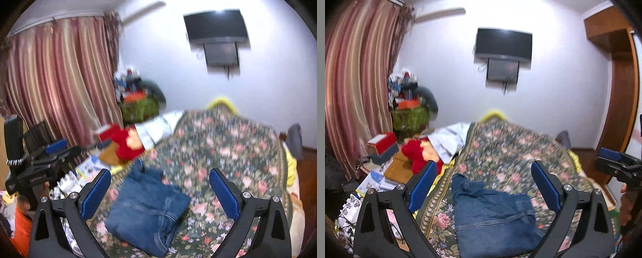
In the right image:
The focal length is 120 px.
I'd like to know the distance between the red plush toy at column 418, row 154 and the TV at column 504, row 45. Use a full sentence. Taking depth into account, the red plush toy at column 418, row 154 and the TV at column 504, row 45 are 152.6 centimetres apart.
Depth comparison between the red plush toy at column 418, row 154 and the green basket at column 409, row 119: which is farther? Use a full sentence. Of the pair the red plush toy at column 418, row 154 and the green basket at column 409, row 119, the one farther out is the green basket.
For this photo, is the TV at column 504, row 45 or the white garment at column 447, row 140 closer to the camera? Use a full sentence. The nearer to the camera, of the TV at column 504, row 45 and the white garment at column 447, row 140, is the white garment.
